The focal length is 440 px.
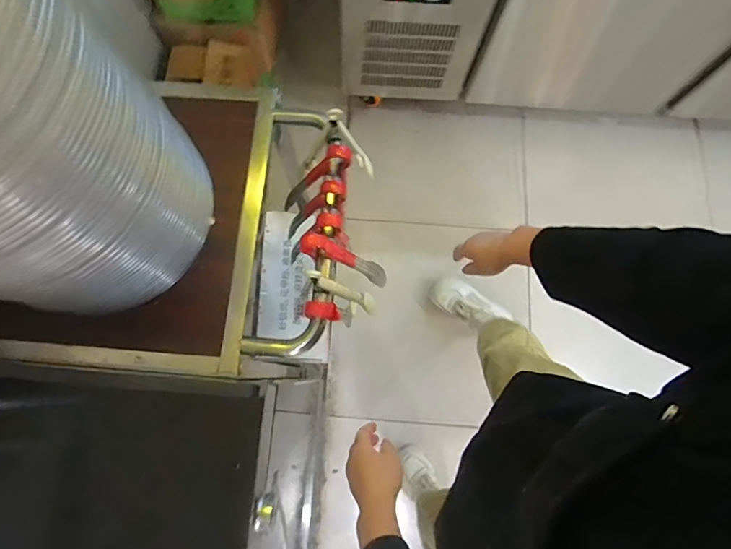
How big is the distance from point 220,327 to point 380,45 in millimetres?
896

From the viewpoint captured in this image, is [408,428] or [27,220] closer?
[27,220]

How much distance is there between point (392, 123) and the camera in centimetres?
148.2

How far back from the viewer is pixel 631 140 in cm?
144.5

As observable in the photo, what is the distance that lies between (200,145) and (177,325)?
262 millimetres

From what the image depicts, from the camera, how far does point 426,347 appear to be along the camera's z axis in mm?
1292

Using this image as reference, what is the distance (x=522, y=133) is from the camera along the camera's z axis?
1452 millimetres

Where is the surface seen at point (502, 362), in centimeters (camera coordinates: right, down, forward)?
(24.7, 15.9, 81.0)

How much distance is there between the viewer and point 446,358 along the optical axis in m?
1.28

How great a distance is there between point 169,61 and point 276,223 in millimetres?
547

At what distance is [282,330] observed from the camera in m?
0.95

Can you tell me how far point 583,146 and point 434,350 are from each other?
2.765 ft

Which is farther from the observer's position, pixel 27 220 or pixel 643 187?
pixel 643 187

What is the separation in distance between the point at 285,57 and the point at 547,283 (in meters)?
1.40

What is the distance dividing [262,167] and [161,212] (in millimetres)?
157

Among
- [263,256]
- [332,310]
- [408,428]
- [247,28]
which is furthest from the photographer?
[408,428]

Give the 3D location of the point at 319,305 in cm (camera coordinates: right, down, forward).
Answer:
(-5.9, 3.9, 54.8)

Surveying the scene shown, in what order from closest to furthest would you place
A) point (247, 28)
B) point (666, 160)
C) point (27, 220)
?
1. point (27, 220)
2. point (247, 28)
3. point (666, 160)

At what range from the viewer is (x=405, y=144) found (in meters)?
1.52

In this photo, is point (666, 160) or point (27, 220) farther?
point (666, 160)

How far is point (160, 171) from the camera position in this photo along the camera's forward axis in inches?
21.02

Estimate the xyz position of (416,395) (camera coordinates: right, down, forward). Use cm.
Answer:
(14.3, 34.7, 127.4)

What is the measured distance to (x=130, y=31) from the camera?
1039mm
